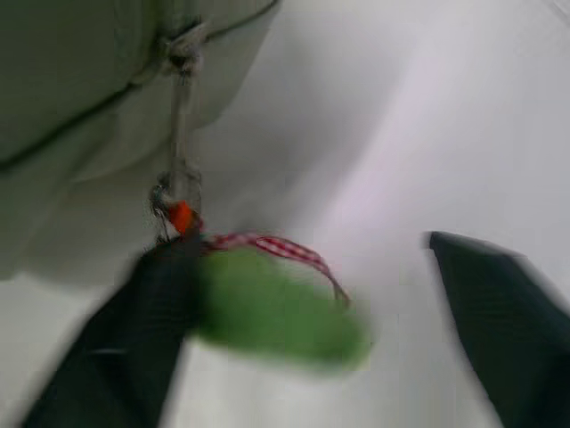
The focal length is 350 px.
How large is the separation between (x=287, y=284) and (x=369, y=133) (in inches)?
4.54

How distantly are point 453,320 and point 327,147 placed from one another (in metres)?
0.103

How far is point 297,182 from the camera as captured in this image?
0.517 ft

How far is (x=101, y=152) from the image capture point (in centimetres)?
9.3

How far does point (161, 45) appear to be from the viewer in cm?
7.8

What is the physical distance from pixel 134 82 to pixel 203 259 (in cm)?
4.5

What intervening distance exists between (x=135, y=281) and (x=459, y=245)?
0.073m

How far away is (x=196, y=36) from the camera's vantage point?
84mm

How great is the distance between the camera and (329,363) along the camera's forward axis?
3.12 inches

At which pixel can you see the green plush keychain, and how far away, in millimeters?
(275, 308), 82 millimeters

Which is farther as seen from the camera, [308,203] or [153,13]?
[308,203]

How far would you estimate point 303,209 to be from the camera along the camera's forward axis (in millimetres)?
154

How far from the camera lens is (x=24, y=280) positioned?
0.104 metres

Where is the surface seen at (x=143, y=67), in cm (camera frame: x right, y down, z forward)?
(-3.0, -3.3, 7.8)

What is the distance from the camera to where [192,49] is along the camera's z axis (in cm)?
8.4

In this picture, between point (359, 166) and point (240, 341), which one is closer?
point (240, 341)

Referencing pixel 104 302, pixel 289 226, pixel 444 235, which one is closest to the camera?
pixel 104 302

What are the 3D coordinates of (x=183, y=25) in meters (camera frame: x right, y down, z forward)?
(-0.022, -0.042, 0.078)
